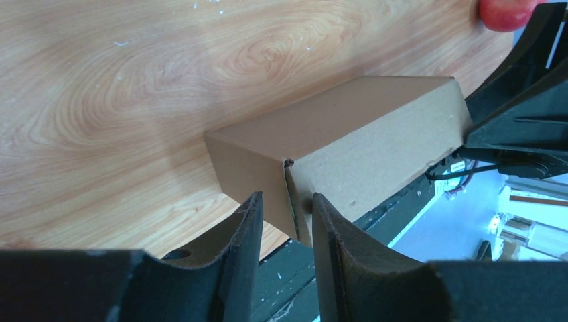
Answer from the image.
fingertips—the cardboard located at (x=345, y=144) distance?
4.5 cm
